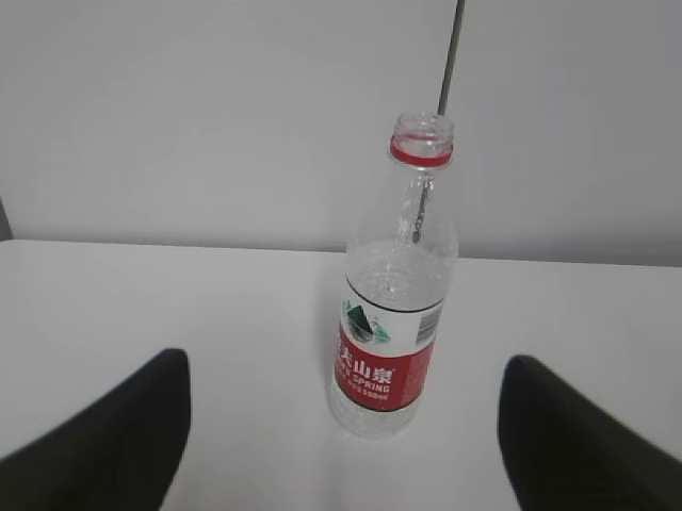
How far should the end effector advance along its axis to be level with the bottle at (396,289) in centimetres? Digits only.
15.5

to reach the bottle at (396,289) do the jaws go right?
Yes.

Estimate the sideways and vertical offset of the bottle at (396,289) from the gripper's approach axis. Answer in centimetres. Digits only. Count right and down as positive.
(2.7, 5.6)

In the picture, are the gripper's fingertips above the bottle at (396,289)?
No.

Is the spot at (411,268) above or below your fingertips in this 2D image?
Above.

